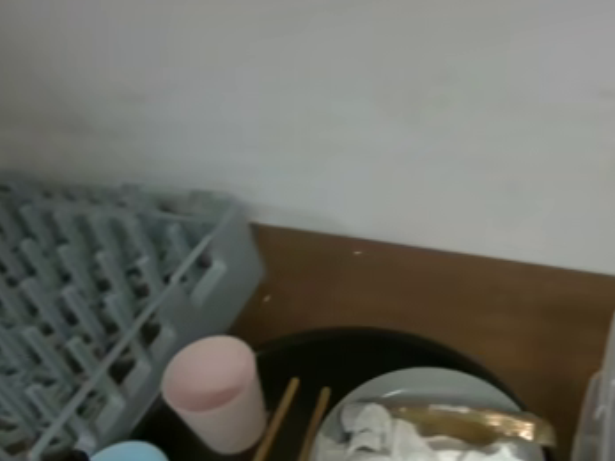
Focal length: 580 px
Hey, can you tell me if the pink cup is narrower than 0.1 m?
(1) Yes
(2) No
Answer: (1) Yes
Would moving the pink cup left or right bring it to the horizontal centre of the image?
(1) left
(2) right
Answer: (2) right
